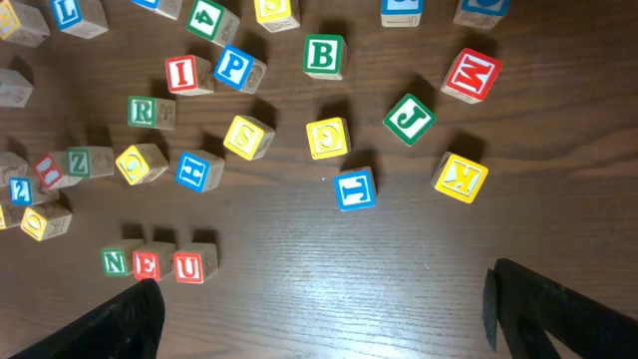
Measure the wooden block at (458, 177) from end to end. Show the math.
True size ≈ 3.4 cm
Opposite edges: (437, 168), (480, 187)
Size in pixels = √((480 - 437)² + (187 - 168)²) = 47 px
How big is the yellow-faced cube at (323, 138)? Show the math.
True size ≈ 3.2 cm
Opposite edges: (309, 141), (348, 134)
Size in pixels = √((348 - 309)² + (141 - 134)²) = 40 px
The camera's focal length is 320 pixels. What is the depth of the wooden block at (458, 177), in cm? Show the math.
Depth = focal length · true size / size in pixels = 320 · 3.4 / 47 = 23.1 cm
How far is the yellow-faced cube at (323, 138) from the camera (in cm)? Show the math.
Depth = focal length · true size / size in pixels = 320 · 3.2 / 40 = 25.6 cm
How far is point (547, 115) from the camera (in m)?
0.252
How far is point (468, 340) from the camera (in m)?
0.291
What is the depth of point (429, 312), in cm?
29.6
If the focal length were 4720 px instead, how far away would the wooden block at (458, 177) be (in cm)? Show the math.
Depth = focal length · true size / size in pixels = 4720 · 3.4 / 47 = 341.4 cm
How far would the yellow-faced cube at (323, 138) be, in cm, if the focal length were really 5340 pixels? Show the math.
Depth = focal length · true size / size in pixels = 5340 · 3.2 / 40 = 427.2 cm
